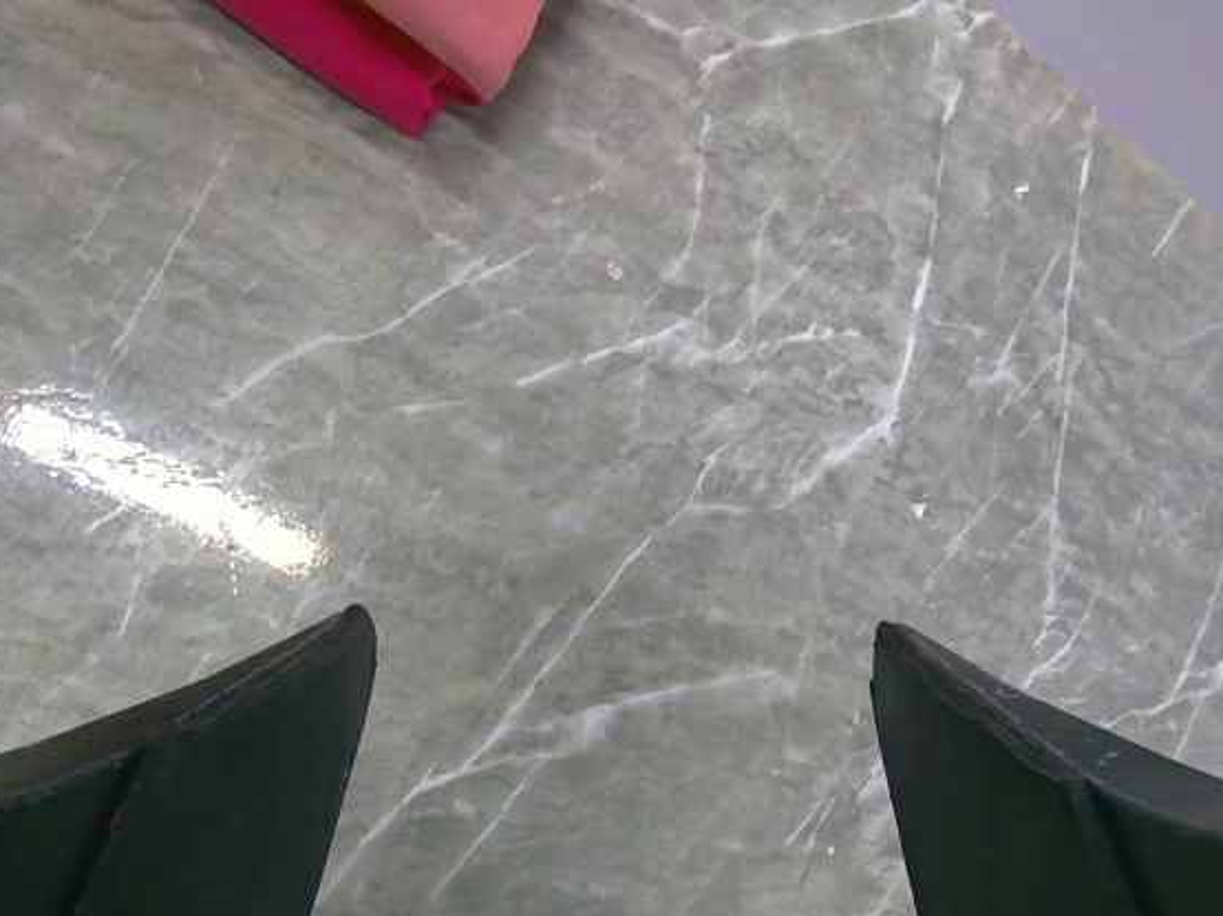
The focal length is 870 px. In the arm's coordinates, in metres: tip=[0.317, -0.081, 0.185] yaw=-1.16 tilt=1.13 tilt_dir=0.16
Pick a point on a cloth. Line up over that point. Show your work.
Cloth: pixel (341, 43)
Spot straight below the gripper: (411, 664)
Offset right in the image ≈ -0.043 m
Offset up in the image ≈ 0.204 m
Image right, in the arm's axes = (cos(yaw), sin(yaw)) = (cos(-1.16), sin(-1.16)) = (0.399, -0.917)
Image up, in the arm's axes = (-sin(yaw), cos(yaw)) = (0.917, 0.399)
Move = offset right · image right + offset up · image up = -0.043 · (0.399, -0.917) + 0.204 · (0.917, 0.399) = (0.170, 0.121) m
Goal = tip + move = (0.317, -0.081) + (0.170, 0.121) = (0.487, 0.040) m
Distance to move = √(0.170² + 0.121²) = 0.209 m
Lined up before moving (within 0.02 m)? 0.209 ≥ 0.02, so no
